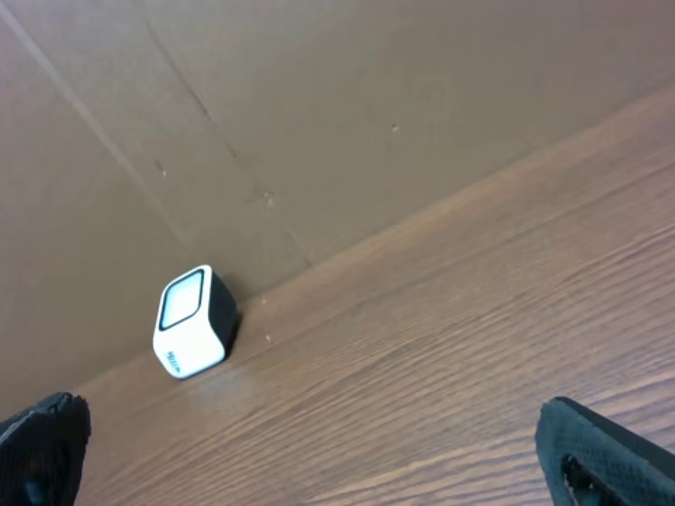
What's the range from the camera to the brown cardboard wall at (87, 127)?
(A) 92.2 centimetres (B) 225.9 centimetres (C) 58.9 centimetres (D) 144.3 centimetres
C
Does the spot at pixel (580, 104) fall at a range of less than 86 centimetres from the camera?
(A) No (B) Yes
B
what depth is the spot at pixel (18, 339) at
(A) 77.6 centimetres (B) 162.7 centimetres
A
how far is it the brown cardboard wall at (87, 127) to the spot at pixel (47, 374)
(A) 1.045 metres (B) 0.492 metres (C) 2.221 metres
B
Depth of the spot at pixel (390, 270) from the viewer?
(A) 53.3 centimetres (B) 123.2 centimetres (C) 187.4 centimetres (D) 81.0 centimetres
A
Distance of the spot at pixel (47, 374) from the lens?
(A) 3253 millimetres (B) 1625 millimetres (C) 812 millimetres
C
